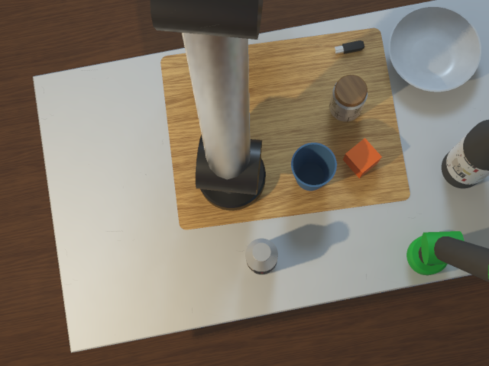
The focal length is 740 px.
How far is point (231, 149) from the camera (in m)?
1.07
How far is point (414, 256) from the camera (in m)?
1.28
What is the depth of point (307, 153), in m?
1.30
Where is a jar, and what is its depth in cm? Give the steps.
Pixel: (348, 97)
Edges: (332, 92), (363, 103)
Size in the image = √((363 − 332)² + (103 − 92)²) = 33 px
Actual size ≈ 5.7 cm
Distance = focal length × actual size ÷ size in the image = 740 × 5.7 ÷ 33 = 127.8 cm
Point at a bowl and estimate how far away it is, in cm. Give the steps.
Pixel: (435, 48)
Edges: (389, 48), (480, 48)
Size in the image = 480 − 389 = 91 px
Actual size ≈ 16.7 cm
Distance = focal length × actual size ÷ size in the image = 740 × 16.7 ÷ 91 = 135.8 cm
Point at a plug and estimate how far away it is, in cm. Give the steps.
Pixel: (350, 47)
Edges: (335, 50), (364, 44)
Size in the image = √((364 − 335)² + (50 − 44)²) = 30 px
Actual size ≈ 5.6 cm
Distance = focal length × actual size ÷ size in the image = 740 × 5.6 ÷ 30 = 138.1 cm
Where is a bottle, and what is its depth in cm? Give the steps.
Pixel: (261, 256)
Edges: (245, 256), (277, 256)
Size in the image = 277 − 245 = 32 px
Actual size ≈ 5.3 cm
Distance = focal length × actual size ÷ size in the image = 740 × 5.3 ÷ 32 = 122.6 cm
